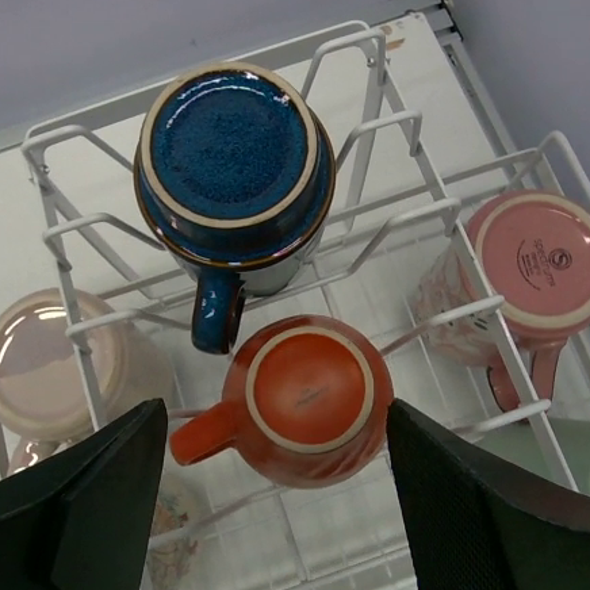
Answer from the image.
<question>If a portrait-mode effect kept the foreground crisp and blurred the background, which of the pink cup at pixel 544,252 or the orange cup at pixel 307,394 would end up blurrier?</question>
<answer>the pink cup</answer>
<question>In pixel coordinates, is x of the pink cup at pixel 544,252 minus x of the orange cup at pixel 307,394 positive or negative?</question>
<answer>positive</answer>
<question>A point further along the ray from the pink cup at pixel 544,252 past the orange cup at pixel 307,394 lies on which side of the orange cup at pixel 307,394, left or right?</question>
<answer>left</answer>
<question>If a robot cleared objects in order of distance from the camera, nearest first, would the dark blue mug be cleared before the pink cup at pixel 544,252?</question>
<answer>yes</answer>
